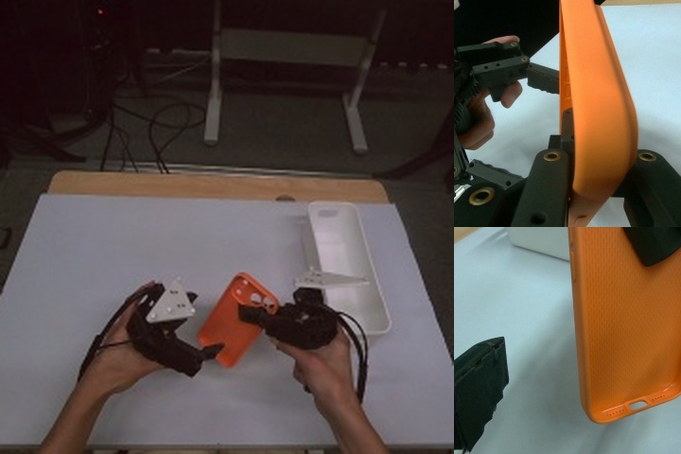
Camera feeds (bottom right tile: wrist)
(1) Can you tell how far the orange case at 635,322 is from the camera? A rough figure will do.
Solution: 11 centimeters
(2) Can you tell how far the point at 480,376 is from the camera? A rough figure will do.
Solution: 7 centimeters
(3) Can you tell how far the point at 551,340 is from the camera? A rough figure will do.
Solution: 24 centimeters
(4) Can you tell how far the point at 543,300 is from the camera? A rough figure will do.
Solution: 28 centimeters
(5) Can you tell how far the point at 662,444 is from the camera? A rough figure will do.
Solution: 17 centimeters
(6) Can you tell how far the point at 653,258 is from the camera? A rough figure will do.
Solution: 9 centimeters
